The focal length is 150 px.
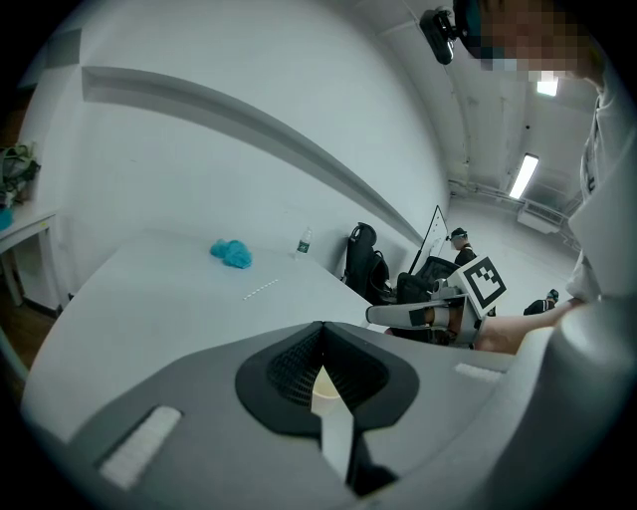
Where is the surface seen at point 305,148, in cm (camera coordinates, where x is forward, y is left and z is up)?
(91.4, 10.5, 71.5)

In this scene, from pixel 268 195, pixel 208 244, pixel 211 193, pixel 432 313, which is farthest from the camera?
pixel 268 195

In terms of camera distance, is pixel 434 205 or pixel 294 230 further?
pixel 434 205

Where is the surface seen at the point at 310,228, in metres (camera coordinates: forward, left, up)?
(0.896, 0.062, 0.145)

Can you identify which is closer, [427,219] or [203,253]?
[203,253]

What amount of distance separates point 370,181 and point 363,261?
70.0 cm

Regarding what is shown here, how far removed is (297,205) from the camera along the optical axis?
106.7cm

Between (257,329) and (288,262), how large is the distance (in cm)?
53.3

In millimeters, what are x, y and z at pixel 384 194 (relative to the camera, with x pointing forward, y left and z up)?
(1384, -644, 580)

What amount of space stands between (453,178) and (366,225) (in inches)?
124.99

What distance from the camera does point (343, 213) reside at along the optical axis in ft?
4.452

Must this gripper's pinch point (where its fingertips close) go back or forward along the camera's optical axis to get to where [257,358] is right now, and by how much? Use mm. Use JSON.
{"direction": "back", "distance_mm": 49}

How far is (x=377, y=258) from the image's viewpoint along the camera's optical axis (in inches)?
49.76

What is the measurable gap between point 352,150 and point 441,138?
217.3 cm

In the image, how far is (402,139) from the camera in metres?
1.283

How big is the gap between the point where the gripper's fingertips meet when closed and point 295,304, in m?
0.396

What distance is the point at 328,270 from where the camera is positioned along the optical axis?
1.521 m

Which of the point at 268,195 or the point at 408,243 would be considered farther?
the point at 408,243

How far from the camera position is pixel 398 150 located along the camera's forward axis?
4.260 ft

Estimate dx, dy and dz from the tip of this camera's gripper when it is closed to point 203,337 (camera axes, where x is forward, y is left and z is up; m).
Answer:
(0.121, 0.240, -0.115)

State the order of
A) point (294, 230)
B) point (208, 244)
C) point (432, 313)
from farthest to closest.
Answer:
point (294, 230)
point (208, 244)
point (432, 313)

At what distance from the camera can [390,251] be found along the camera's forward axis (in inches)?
84.50

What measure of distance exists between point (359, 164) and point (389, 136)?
55.2 centimetres

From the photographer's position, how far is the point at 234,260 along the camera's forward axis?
1.748ft

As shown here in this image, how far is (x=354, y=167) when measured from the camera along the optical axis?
3.492ft

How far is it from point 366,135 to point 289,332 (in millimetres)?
1422

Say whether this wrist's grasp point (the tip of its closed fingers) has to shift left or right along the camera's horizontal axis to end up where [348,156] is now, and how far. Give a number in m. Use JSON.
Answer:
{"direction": "right", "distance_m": 0.204}
